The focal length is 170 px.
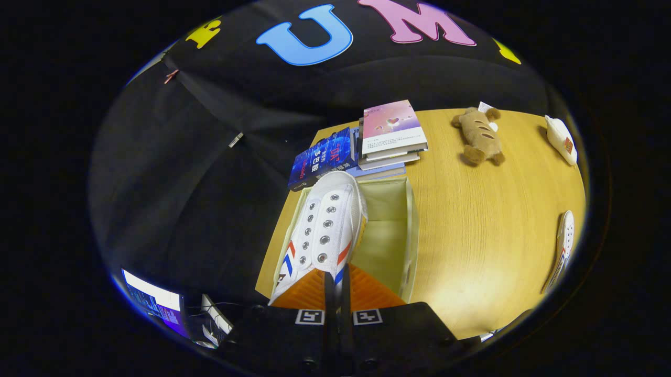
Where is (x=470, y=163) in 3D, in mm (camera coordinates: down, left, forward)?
(-96, -336, 344)

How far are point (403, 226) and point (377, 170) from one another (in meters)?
0.176

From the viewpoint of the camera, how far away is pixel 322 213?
6.42 inches

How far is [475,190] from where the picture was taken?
12.06 inches

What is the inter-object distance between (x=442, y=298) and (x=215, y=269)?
955mm

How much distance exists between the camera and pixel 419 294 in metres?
0.254

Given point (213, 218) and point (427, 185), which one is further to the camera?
point (213, 218)

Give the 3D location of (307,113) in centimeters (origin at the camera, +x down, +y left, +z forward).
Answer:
(-44.6, 15.3, 72.0)

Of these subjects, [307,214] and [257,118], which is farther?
[257,118]

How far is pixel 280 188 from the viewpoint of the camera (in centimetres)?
104.0

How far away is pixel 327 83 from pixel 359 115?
223mm

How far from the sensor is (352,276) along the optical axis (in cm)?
11.7

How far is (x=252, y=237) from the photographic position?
33.43 inches

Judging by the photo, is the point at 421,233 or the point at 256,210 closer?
the point at 421,233

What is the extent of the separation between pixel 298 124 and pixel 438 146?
0.679 m

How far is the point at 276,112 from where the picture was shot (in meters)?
0.740

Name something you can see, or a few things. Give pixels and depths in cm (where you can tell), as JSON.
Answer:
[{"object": "open storage box", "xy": [411, 220], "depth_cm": 19.1}, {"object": "blue book", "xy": [322, 157], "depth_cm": 53.6}, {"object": "held shoe", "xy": [325, 225], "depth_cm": 15.4}, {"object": "brown plush toy", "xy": [479, 136], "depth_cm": 29.3}, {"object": "wooden table", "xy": [487, 230]}]

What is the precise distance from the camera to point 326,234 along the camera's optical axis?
0.482ft
